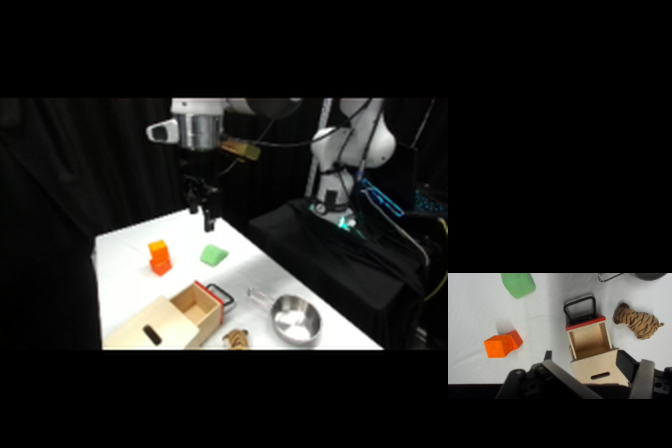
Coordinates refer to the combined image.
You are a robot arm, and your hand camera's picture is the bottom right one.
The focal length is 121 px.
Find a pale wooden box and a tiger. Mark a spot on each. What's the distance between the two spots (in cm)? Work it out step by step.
Pale wooden box: pixel (598, 369), depth ≈ 38.4 cm
Tiger: pixel (637, 320), depth ≈ 37.1 cm
Offset in the image plane ≈ 19.3 cm
Depth offset = 38.4 - 37.1 = 1.3 cm
Straight-line distance = √(offset in the image plane² + depth offset²) = √(19.3² + 1.3²) = 19.3 cm
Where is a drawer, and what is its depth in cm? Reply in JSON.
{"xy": [587, 340], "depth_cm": 45.8}
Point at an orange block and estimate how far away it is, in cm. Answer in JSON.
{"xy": [503, 344], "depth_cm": 37.8}
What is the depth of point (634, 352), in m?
0.481
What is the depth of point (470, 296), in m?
0.415
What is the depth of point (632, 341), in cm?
46.3
